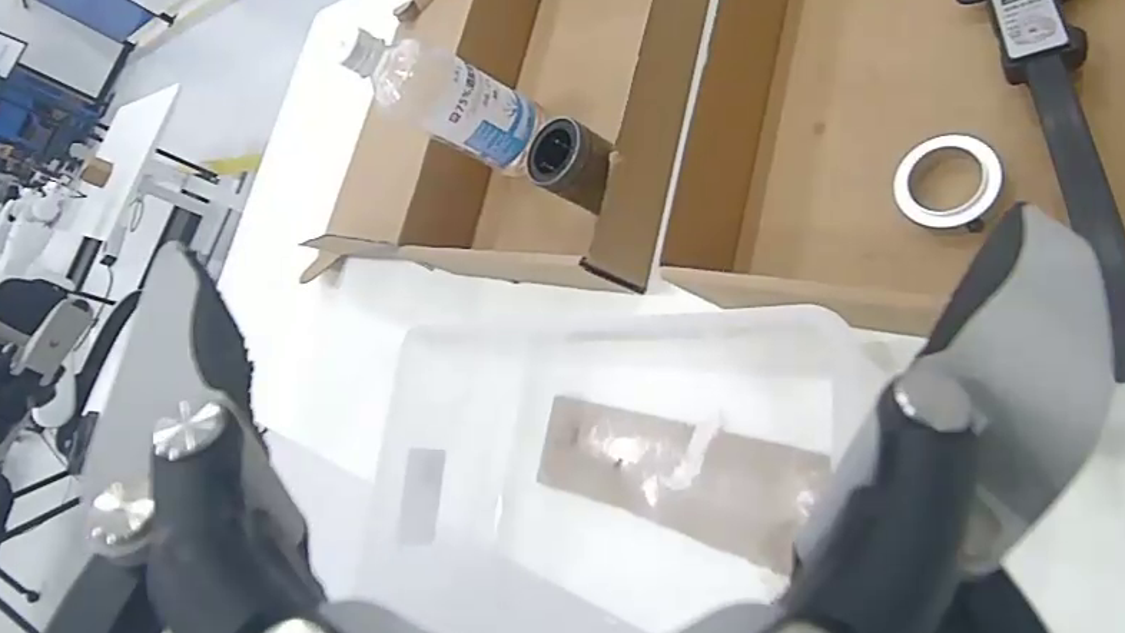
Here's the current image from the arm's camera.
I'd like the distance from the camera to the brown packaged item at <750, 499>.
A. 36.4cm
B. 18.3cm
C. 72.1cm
A
